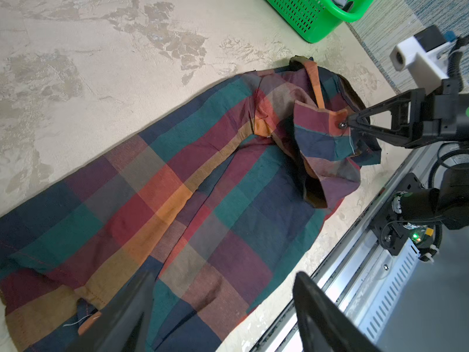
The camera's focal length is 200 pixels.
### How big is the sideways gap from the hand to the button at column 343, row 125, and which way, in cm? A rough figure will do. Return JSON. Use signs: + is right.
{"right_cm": 20}

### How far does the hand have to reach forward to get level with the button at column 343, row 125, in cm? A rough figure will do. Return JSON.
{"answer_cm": 25}

